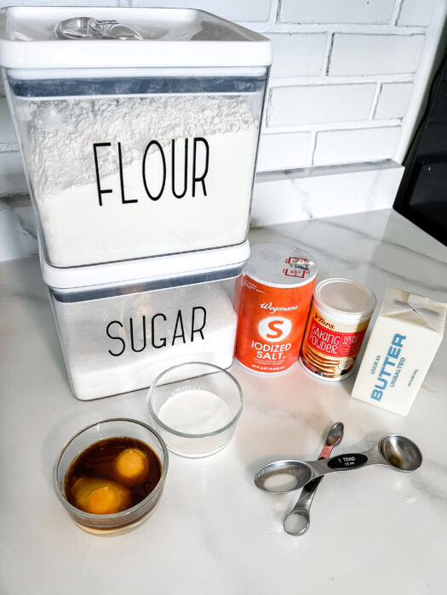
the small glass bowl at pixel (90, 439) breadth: 10.3 centimeters
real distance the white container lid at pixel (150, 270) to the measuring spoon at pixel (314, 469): 23.4 centimeters
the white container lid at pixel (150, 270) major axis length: 18.2 centimeters
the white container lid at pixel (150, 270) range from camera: 65.3 centimeters
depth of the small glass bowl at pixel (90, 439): 65.9 centimeters
